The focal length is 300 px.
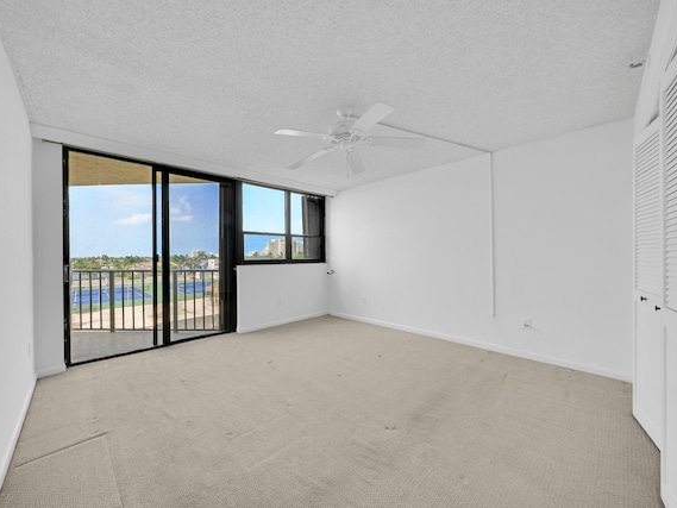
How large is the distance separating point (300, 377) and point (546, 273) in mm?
2823

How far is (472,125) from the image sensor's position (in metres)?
2.94

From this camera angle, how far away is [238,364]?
318 centimetres

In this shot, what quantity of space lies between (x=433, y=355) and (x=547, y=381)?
107 centimetres

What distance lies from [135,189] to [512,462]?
4.38 metres

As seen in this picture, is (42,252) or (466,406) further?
(42,252)

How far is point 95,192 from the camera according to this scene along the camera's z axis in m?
3.34

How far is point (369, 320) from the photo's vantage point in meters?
5.10

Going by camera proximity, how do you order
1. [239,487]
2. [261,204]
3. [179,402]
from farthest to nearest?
[261,204], [179,402], [239,487]

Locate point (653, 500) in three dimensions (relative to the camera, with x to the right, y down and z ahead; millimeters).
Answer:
(1498, 1174, 1503)

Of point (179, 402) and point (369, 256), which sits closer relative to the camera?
point (179, 402)

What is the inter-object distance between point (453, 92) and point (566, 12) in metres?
0.79

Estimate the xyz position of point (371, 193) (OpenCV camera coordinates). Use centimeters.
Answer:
(55, -102, 511)

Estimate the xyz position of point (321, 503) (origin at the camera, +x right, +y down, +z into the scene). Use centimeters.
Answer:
(-8, 119, 144)

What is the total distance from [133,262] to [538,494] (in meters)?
4.22

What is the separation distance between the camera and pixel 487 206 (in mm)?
3788

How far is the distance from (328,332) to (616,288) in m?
3.28

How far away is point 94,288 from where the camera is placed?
12.9ft

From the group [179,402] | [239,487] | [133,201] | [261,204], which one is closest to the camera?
[239,487]

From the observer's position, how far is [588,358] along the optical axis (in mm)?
3085

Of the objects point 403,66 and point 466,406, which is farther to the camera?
point 466,406

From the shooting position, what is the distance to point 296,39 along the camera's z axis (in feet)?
5.57

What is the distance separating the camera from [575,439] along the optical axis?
77.7 inches
